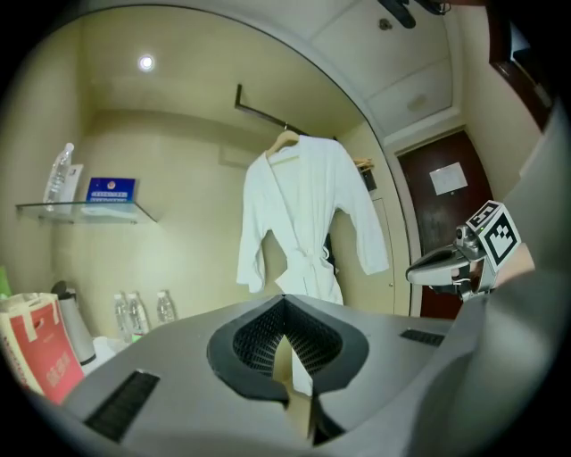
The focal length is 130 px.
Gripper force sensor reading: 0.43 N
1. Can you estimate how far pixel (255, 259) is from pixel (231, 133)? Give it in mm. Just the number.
761
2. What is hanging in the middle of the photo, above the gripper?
It is a bathrobe on a hanger.
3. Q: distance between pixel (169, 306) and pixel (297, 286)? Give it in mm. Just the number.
506
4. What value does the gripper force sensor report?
The gripper force sensor reports 0.43 N.
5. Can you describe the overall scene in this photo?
This is a wide-angle view of an indoor room, with a robe on a hanger in an alcove and a glass shelf on the wall. Bottles, a kettle and a bag are on the left, while a door and another device with square black-and-white markers are on the right. Parts of a gripper fill the bottom of the view.
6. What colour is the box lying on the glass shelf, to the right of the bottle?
Mostly blue
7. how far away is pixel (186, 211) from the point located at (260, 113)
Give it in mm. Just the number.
545
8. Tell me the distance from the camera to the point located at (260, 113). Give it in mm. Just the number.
505
